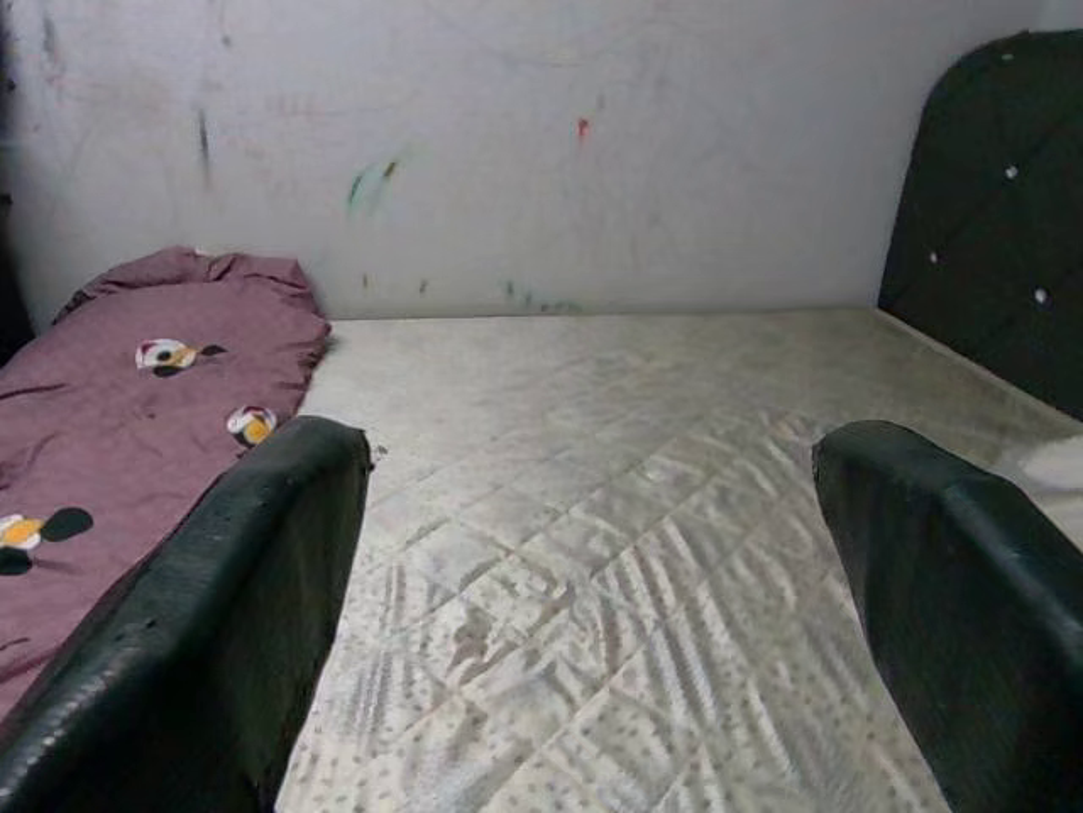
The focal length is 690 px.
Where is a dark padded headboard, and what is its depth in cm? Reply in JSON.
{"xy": [984, 275], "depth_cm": 124.1}
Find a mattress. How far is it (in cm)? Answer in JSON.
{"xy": [599, 617], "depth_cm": 69.2}
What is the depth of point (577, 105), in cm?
133.7
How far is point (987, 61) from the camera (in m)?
1.27
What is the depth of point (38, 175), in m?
1.28
